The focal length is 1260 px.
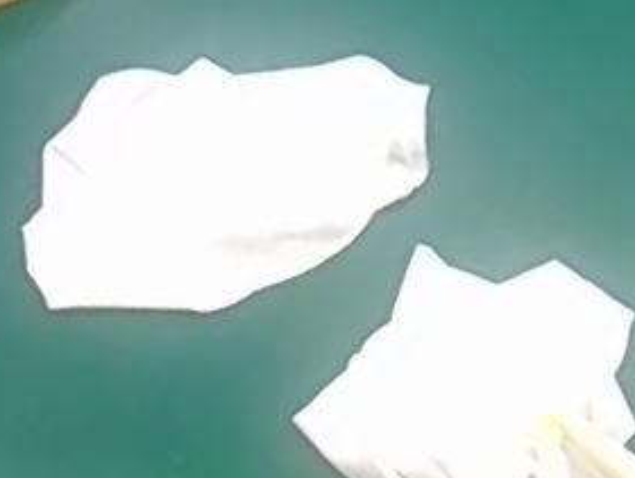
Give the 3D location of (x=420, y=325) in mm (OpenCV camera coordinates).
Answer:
(29, 24, 359)

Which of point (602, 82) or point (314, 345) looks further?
point (602, 82)

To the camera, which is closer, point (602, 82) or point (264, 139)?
point (264, 139)

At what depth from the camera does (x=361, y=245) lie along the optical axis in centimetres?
37.7

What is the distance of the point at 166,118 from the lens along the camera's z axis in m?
0.383

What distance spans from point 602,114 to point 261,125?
0.113 metres

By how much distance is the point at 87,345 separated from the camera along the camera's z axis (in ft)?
1.163

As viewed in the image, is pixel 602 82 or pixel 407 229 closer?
pixel 407 229

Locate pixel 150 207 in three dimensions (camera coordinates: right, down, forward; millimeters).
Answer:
(-49, -9, 371)

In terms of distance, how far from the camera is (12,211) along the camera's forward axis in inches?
14.79

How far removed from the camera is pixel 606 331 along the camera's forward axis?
1.141ft

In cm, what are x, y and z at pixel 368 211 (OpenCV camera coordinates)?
(1.5, -0.8, 38.1)

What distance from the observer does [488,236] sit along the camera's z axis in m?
0.385

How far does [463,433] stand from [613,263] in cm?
8.4

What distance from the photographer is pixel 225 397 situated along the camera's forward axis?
13.73 inches

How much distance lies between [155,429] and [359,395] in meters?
0.057

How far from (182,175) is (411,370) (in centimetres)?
9.0

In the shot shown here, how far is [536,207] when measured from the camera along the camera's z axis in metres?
0.396

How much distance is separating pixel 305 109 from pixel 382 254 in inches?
2.05

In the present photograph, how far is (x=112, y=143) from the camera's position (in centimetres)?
37.8

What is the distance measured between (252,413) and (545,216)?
0.113 m
